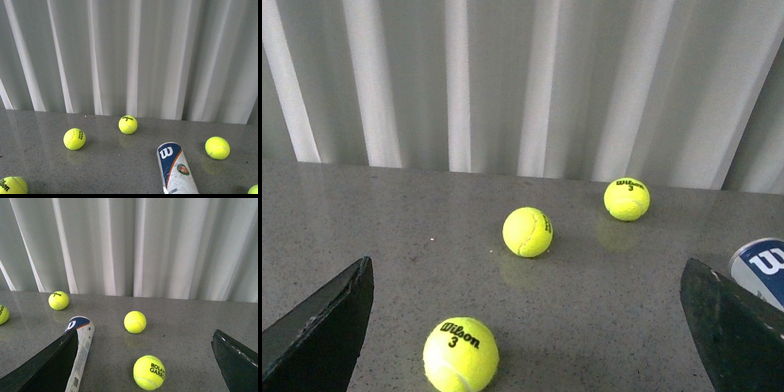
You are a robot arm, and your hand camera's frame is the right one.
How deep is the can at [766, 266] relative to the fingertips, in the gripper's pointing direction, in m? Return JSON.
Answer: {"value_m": 0.211}
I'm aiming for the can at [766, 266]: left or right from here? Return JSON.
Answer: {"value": "right"}
